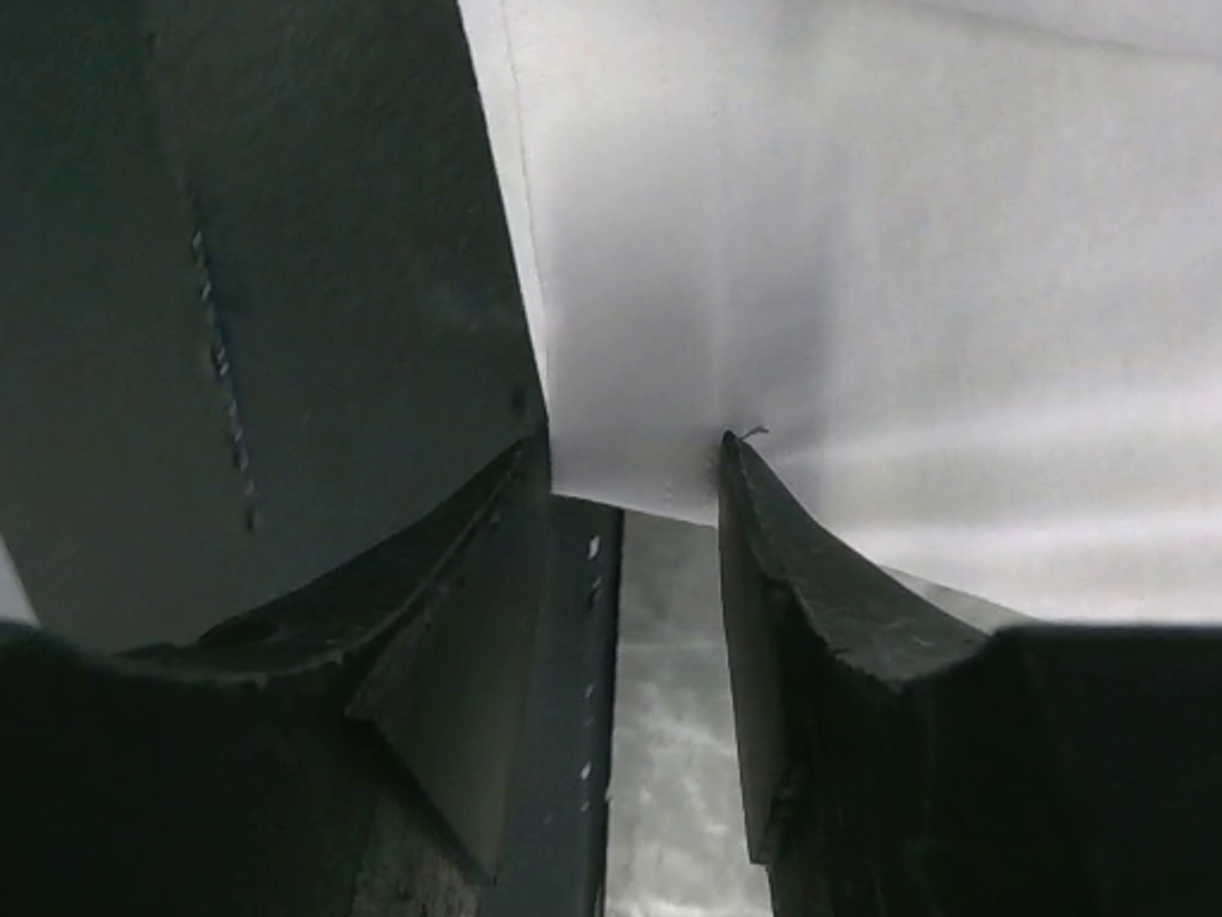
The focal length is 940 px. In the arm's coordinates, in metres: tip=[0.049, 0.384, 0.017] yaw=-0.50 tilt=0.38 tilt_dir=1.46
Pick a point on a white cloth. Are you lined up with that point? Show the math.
White cloth: pixel (1051, 302)
Where the gripper would land: (632, 453)
Offset right in the image: about 0.058 m
Offset up in the image: about 0.032 m
Image right, in the arm's axes = (cos(yaw), sin(yaw)) = (cos(-0.50), sin(-0.50)) = (0.878, -0.479)
Image up, in the arm's axes = (-sin(yaw), cos(yaw)) = (0.479, 0.878)
Move = offset right * image right + offset up * image up = 0.058 * (0.878, -0.479) + 0.032 * (0.479, 0.878) = (0.066, 0.000) m
Goal = tip + move = (0.049, 0.384) + (0.066, 0.000) = (0.115, 0.384) m
Length of the move = sqrt(0.066^2 + 0.000^2) = 0.066 m
Lined up (within 0.02 m)? 0.066 >= 0.02, so no
